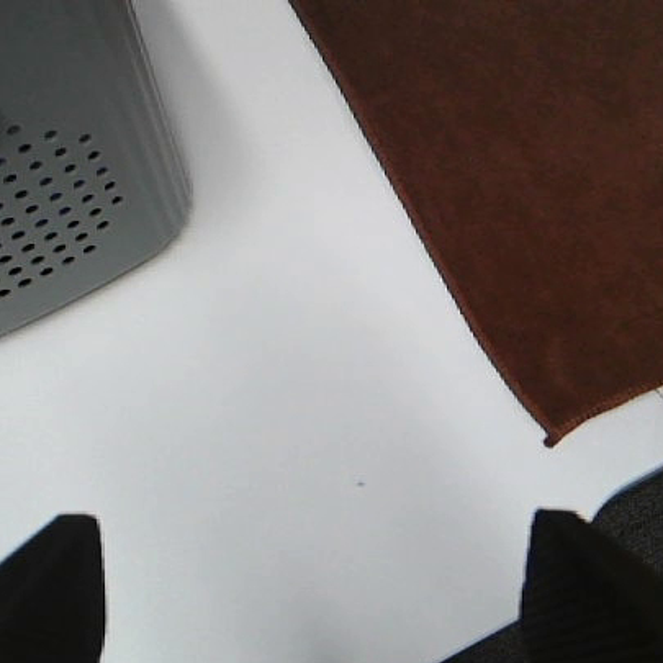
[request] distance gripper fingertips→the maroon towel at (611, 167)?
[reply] The maroon towel at (611, 167) is 33.6 cm away.
